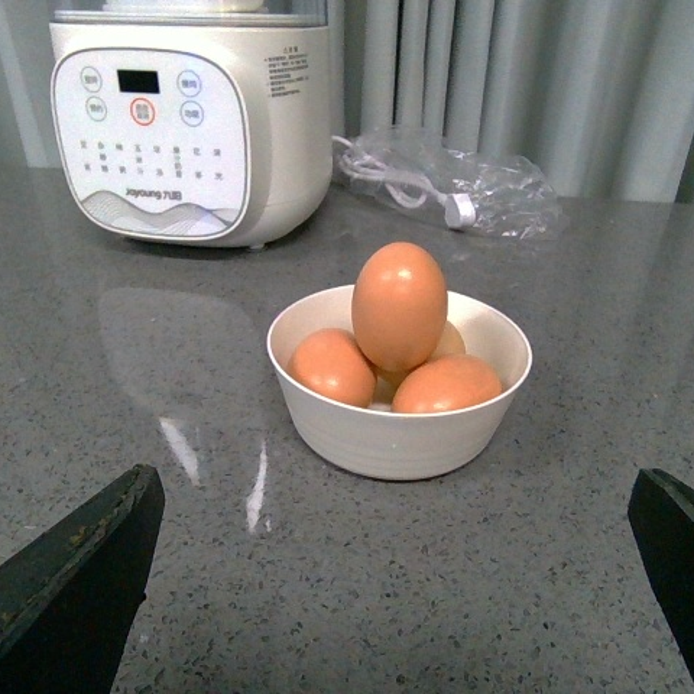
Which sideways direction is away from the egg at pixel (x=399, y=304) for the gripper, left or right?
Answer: Left
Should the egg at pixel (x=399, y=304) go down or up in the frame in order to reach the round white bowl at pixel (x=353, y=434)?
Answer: Down
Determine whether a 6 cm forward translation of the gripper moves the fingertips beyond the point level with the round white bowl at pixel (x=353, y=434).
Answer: Nope
